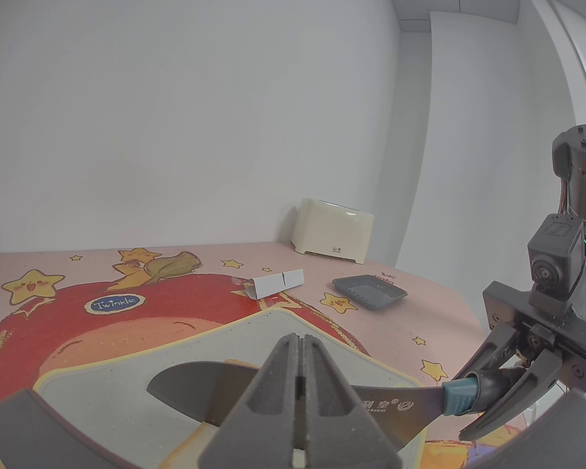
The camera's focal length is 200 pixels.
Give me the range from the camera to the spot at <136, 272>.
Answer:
roughly 0.22 m
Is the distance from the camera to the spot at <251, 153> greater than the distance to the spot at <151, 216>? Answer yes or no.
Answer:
yes
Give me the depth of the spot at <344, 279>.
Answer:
roughly 0.37 m
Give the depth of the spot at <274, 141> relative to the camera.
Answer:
roughly 0.46 m
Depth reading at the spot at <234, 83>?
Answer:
roughly 0.33 m
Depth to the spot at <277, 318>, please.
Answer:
roughly 0.21 m
